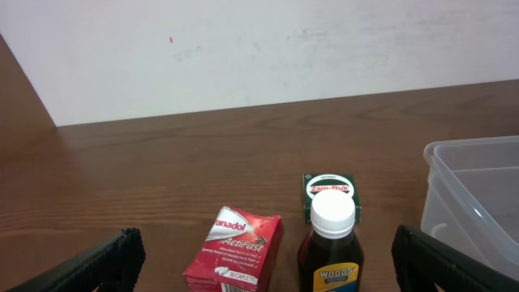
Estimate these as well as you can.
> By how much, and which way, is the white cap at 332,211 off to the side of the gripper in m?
Right: 0.049m.
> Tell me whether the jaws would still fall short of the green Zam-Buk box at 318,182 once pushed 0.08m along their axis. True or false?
True.
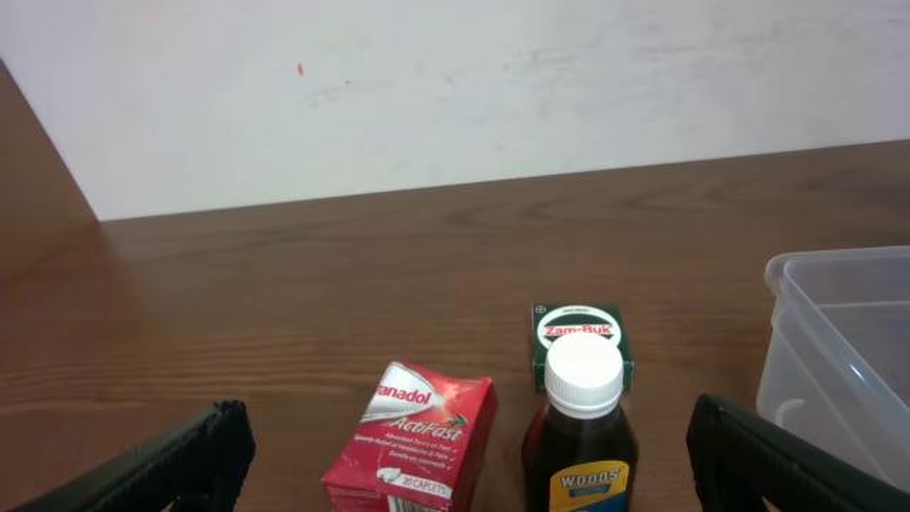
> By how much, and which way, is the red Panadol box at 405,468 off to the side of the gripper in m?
Left: 0.026m.
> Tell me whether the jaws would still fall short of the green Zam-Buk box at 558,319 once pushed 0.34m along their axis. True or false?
False.
